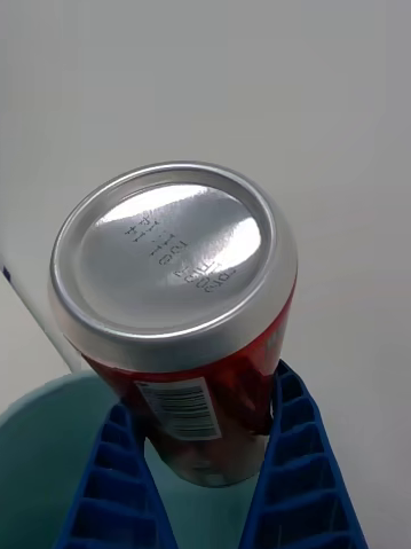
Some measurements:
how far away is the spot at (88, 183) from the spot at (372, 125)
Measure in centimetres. 30.4
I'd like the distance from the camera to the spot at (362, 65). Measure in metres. 0.238
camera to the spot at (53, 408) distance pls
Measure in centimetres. 23.2
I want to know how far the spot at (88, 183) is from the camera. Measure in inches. 18.1
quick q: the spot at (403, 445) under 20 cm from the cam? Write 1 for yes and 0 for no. 0
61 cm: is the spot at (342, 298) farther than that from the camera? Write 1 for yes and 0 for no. 0
